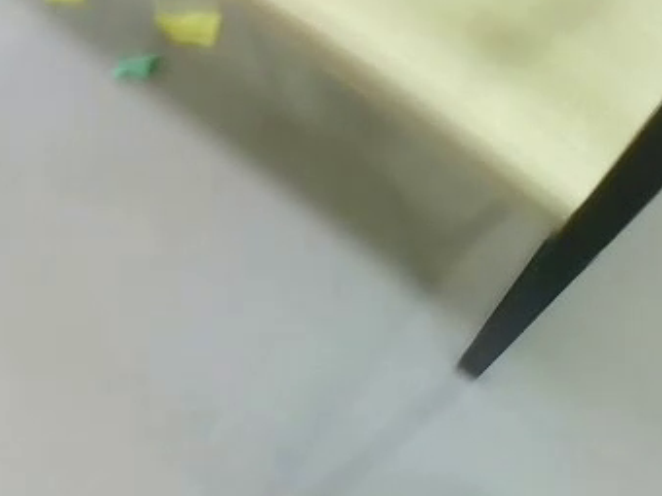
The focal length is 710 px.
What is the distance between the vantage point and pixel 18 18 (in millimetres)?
380

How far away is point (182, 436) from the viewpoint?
11.84 inches

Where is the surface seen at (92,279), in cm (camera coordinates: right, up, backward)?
(-11.5, -1.3, -32.6)

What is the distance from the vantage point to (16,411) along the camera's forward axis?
0.30 m

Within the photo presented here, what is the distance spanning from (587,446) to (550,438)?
0.061ft

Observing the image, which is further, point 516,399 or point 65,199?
point 65,199

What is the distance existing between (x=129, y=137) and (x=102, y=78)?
43mm

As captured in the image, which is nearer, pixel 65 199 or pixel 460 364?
pixel 460 364

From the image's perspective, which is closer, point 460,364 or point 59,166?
point 460,364

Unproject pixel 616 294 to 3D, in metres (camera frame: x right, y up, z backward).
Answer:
(0.139, -0.021, -0.322)

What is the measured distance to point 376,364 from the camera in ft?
1.02

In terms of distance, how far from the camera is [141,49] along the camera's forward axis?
369 millimetres

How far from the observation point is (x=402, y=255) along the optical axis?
328 mm

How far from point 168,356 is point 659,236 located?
25.0cm

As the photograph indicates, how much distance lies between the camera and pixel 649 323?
0.32 metres

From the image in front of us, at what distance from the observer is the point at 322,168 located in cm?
34.4

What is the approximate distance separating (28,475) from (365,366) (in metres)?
0.17

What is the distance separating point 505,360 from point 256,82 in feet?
0.62

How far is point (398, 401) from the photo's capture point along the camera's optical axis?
30.6 centimetres

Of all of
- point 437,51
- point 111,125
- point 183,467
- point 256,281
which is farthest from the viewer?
point 111,125

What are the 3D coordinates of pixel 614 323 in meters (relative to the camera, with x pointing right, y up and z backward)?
(0.136, -0.035, -0.317)

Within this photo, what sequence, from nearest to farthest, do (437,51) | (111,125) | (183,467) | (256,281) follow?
(437,51) → (183,467) → (256,281) → (111,125)
